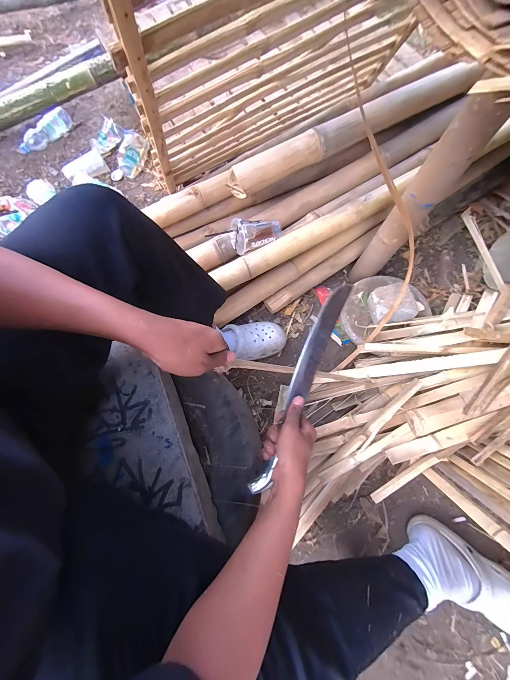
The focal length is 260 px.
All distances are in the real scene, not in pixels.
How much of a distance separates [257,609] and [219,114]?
2.982ft

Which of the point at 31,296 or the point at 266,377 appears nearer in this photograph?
the point at 31,296

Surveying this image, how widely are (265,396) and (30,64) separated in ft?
5.823

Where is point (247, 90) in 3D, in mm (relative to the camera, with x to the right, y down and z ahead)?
(-18, -564, 594)

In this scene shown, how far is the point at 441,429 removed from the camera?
23.07 inches

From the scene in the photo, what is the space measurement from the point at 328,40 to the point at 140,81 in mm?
473

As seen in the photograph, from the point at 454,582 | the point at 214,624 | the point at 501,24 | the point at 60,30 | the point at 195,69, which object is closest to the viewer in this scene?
the point at 501,24

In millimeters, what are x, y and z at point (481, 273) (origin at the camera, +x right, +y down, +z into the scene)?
(709, -209, 824)

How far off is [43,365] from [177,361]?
0.236 meters

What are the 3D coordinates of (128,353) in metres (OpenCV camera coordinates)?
(-0.251, 0.026, 0.522)

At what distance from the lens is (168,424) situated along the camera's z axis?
1.587 ft

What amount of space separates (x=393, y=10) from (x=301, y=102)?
0.254 meters

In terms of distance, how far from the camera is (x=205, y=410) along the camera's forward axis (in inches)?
22.59

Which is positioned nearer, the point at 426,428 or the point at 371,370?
the point at 426,428

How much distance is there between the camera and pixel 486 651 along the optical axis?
0.559 meters

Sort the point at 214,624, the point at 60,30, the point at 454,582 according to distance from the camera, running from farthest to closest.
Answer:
the point at 60,30 → the point at 454,582 → the point at 214,624

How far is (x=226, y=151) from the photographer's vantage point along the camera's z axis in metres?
0.819

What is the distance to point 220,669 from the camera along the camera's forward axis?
0.886 feet

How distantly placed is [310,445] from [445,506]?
511 mm

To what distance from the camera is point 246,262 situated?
0.689 metres

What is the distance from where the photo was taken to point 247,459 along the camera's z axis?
53.0cm

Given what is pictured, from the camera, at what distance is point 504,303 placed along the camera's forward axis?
2.224ft
